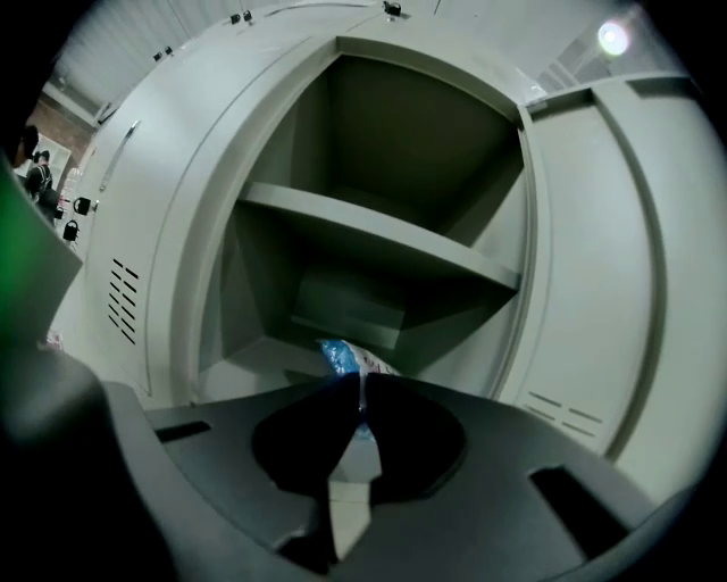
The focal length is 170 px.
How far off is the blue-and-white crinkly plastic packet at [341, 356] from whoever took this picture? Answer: 130 mm.
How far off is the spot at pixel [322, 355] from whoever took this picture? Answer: 326 mm.
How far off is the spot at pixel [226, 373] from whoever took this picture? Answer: 163 mm.
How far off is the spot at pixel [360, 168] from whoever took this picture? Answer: 377 mm.
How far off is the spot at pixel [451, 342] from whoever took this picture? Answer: 253 mm.
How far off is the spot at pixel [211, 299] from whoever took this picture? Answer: 138 mm.
